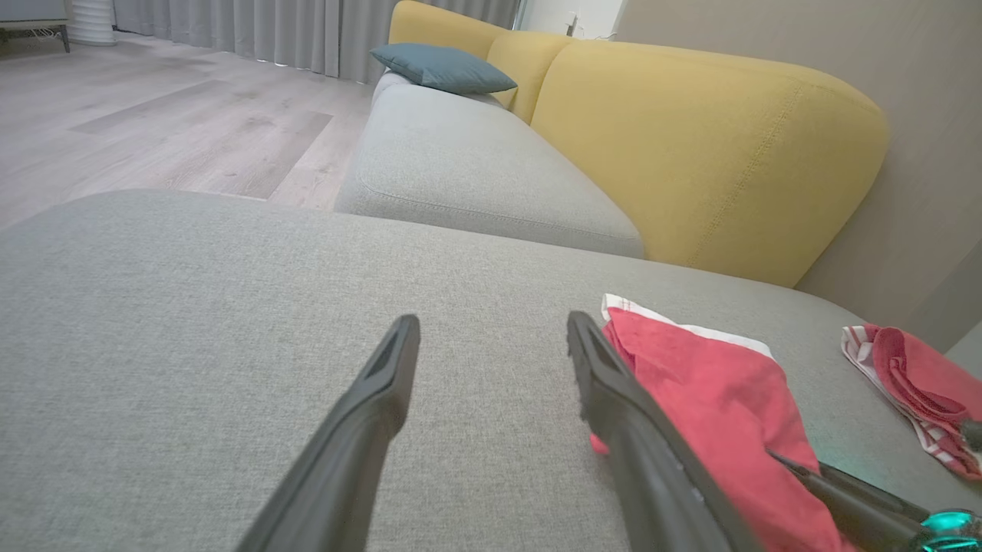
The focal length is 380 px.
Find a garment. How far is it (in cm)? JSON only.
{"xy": [710, 378], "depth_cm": 24.2}
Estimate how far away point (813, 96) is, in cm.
55.5
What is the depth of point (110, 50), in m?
2.137
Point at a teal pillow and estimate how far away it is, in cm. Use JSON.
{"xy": [438, 67], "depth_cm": 149.8}
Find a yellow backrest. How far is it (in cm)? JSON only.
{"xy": [727, 144], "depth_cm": 62.4}
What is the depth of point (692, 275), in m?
0.500
